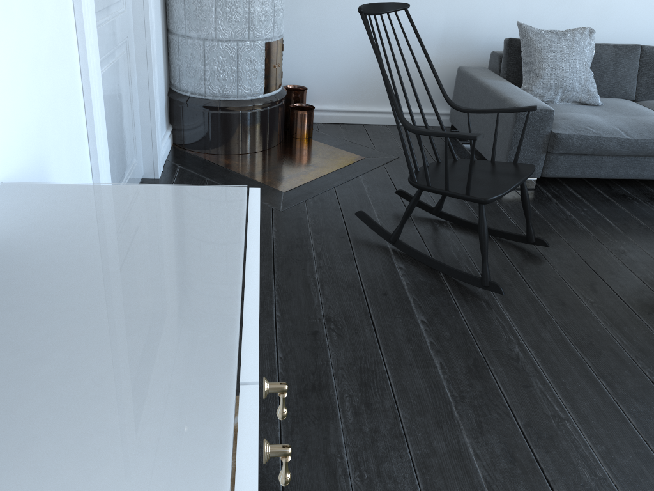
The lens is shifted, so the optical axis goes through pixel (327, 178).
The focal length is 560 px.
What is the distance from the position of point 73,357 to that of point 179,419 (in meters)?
1.92

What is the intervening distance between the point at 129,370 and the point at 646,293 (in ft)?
27.3

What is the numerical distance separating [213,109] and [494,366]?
2145 mm

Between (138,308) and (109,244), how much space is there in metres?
1.24

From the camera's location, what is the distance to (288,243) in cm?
249

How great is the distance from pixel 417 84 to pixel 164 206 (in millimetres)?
7125

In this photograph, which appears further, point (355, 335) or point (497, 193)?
point (497, 193)

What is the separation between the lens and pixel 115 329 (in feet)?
30.0

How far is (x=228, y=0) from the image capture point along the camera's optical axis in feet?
10.1

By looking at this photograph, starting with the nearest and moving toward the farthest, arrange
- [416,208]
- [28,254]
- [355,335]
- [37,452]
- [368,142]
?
1. [355,335]
2. [416,208]
3. [368,142]
4. [37,452]
5. [28,254]

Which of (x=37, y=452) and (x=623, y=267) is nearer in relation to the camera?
(x=623, y=267)

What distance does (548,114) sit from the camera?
303cm

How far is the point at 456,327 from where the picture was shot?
6.63 ft

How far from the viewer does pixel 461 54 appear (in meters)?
4.04

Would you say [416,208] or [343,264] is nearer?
[343,264]

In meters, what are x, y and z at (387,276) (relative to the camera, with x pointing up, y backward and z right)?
(-0.40, -2.30, 0.25)

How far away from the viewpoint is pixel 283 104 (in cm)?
362

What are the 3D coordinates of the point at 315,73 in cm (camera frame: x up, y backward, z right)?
(74, -398, -8)

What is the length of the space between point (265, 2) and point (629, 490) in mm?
2742

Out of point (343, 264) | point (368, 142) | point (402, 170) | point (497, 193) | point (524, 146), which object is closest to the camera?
point (497, 193)

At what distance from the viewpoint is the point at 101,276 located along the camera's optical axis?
9451mm

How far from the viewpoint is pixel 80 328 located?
900cm

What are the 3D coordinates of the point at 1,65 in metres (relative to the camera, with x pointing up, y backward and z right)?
(0.24, -1.22, -0.70)
